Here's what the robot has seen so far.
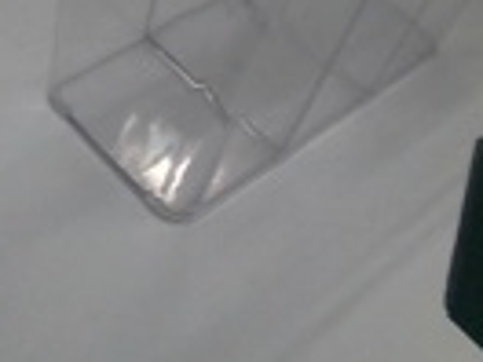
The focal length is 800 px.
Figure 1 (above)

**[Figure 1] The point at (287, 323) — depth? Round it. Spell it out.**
Twenty-one centimetres.

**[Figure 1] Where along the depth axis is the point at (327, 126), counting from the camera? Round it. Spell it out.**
Twenty-five centimetres.

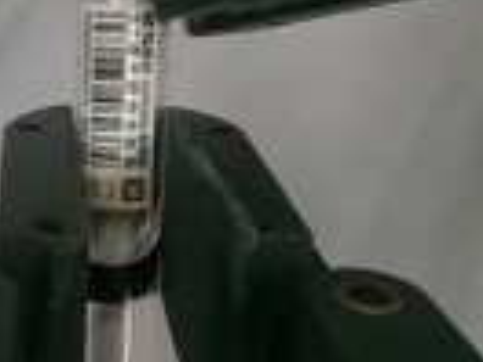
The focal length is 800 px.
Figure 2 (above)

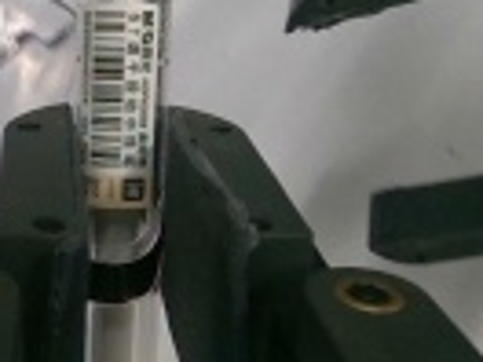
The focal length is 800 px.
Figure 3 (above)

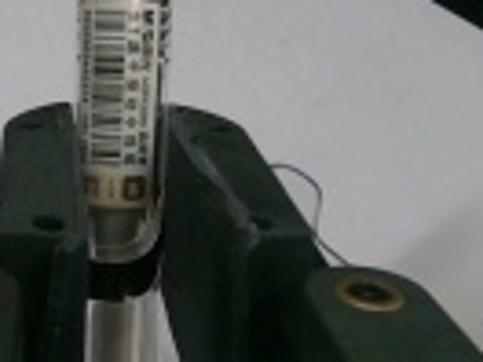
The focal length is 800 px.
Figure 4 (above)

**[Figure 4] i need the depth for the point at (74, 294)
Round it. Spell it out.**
Eight centimetres.

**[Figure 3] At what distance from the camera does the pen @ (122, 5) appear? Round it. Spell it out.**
Nine centimetres.

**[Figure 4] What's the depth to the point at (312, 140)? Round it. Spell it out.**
Forty-one centimetres.

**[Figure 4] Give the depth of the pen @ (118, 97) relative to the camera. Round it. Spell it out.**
Ten centimetres.

